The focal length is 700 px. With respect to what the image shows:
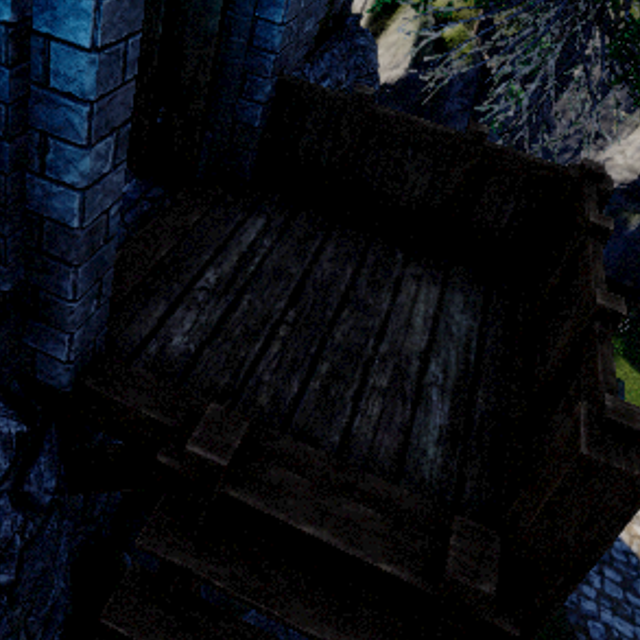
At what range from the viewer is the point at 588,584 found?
14556 millimetres

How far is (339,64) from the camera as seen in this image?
9554mm

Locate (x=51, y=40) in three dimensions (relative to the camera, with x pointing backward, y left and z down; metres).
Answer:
(-2.83, 1.20, -1.25)

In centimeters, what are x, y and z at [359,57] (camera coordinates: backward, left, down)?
(-1018, -57, -401)

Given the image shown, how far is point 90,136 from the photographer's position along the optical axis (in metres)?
3.10

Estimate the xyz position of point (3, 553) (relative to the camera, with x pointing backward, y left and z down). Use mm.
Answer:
(-4055, 1821, 1289)

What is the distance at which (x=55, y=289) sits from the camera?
146 inches

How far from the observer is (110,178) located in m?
3.50

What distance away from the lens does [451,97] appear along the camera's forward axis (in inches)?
463

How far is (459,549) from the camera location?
3852 millimetres

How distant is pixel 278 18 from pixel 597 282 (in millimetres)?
3155

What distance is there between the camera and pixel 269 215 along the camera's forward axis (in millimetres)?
6258

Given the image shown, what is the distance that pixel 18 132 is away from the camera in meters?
3.08
